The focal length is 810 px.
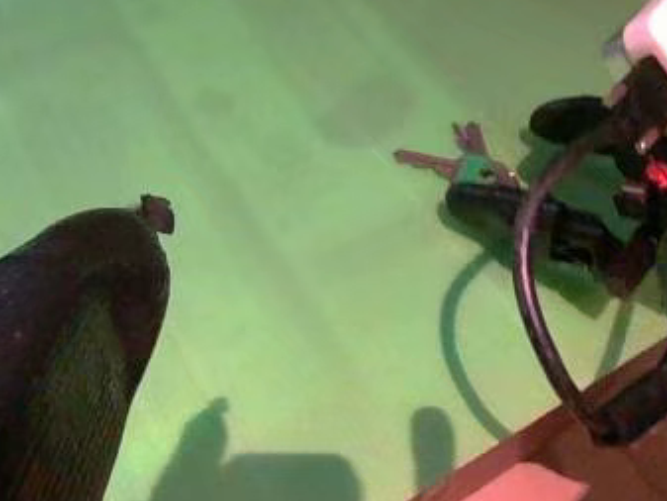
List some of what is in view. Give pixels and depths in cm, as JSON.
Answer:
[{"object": "keys", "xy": [458, 165], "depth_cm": 39.2}]

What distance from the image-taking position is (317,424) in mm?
314

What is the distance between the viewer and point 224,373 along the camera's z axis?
325 mm

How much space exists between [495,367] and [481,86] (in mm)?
168

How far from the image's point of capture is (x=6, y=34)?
0.448 m

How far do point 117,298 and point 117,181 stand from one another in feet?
1.028

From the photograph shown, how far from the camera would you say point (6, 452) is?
6.3 cm

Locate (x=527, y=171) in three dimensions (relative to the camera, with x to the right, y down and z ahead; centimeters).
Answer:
(9.5, -3.9, 39.1)

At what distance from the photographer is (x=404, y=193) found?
38.2 centimetres

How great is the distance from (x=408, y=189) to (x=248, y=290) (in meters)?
0.093

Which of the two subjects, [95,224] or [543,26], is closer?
[95,224]

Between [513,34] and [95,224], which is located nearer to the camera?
[95,224]

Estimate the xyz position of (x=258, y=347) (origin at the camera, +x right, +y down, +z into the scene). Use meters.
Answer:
(-0.030, 0.039, 0.332)

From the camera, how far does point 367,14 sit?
0.463m

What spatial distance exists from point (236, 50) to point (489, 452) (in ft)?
0.838

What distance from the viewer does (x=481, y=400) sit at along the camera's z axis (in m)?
0.321

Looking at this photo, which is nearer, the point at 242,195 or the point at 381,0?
the point at 242,195

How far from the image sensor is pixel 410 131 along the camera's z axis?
406 millimetres
